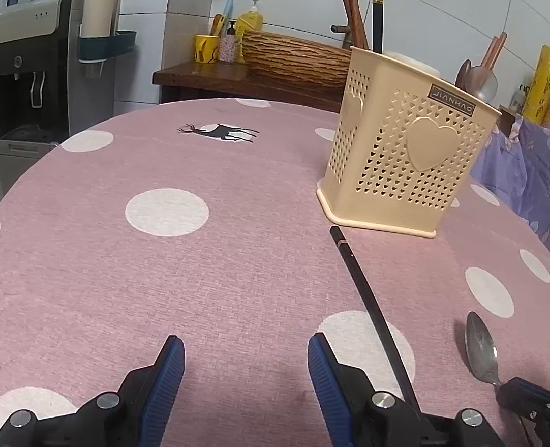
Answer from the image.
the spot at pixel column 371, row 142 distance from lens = 236 mm
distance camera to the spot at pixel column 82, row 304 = 156 mm
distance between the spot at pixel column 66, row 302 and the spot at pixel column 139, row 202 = 116 mm
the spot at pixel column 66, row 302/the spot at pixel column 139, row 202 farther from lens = the spot at pixel column 139, row 202
